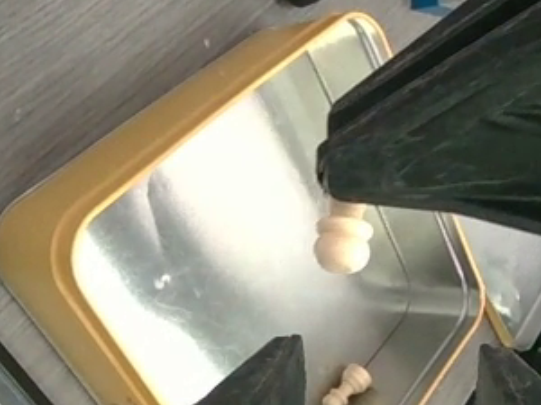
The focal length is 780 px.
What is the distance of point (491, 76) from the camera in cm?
14.0

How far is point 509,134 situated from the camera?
0.15m

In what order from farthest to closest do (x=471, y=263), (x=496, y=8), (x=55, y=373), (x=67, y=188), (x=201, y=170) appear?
1. (x=471, y=263)
2. (x=201, y=170)
3. (x=55, y=373)
4. (x=67, y=188)
5. (x=496, y=8)

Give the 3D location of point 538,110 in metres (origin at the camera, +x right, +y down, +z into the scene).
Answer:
(0.052, -0.018, 0.146)

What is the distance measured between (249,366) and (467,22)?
81mm

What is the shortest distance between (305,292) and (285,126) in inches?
3.29

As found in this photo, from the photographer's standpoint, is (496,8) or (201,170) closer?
(496,8)

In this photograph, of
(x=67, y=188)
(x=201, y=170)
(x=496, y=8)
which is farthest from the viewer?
(x=201, y=170)

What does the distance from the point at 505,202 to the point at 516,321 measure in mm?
416

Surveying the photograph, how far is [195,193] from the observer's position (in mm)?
354

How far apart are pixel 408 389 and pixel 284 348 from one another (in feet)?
0.91

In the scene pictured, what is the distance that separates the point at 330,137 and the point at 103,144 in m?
0.17

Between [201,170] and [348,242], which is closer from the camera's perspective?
[348,242]

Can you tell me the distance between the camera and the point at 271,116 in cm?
38.3

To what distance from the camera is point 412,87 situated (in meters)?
0.15

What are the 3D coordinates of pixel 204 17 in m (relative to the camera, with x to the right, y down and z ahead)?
(-0.027, -0.082, 0.362)

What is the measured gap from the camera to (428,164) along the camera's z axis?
0.510 feet

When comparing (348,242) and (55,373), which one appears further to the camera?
(55,373)

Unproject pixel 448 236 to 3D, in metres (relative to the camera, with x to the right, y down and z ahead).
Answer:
(0.096, 0.018, 0.412)

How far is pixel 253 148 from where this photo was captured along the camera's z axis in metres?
0.38

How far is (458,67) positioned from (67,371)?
22.6 cm

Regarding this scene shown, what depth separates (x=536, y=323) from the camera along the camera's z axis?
55.0cm

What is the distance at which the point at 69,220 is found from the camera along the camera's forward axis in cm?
26.6
